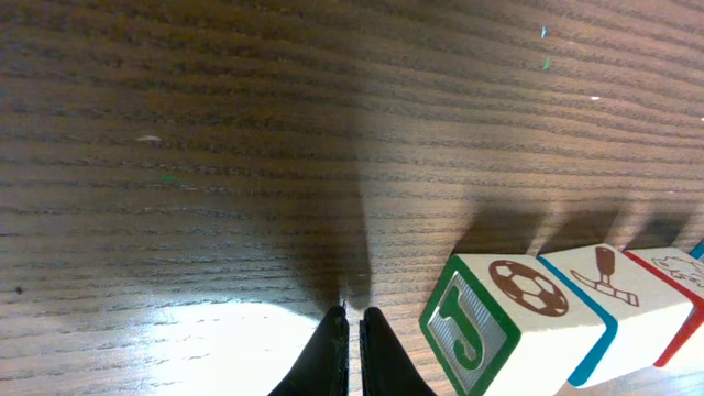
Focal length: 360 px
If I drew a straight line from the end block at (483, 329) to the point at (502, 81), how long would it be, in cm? Approximately 5.9 cm.
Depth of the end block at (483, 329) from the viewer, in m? About 0.088 m from the camera.
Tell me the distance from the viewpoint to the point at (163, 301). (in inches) That's 3.0 in.
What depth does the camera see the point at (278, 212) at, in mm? Its depth is about 76 mm.
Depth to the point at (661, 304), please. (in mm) It's roughly 99 mm from the lens.
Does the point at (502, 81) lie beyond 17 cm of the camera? Nope
